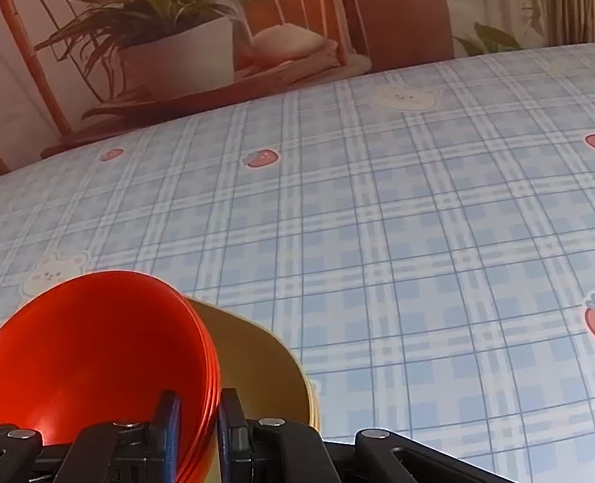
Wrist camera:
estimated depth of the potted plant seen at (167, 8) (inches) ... 19
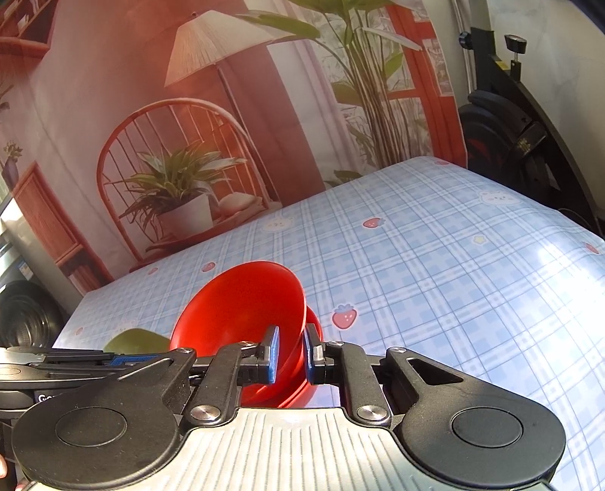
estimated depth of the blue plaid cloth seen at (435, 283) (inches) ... 10
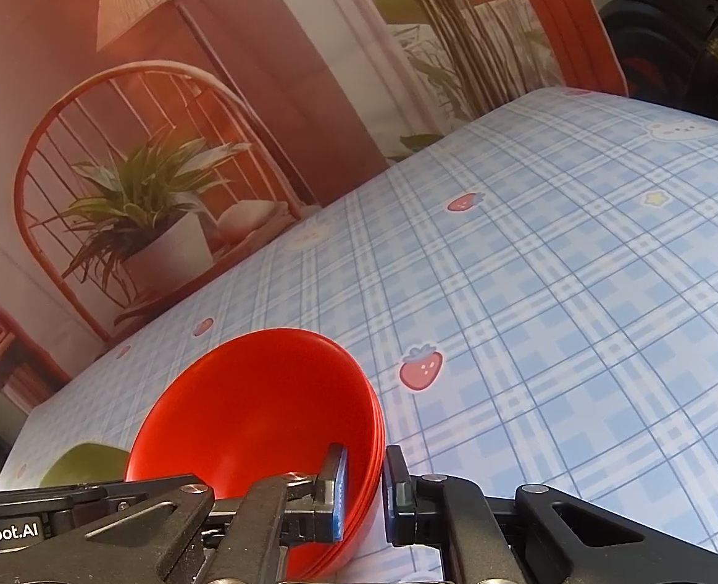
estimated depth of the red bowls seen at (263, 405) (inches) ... 7
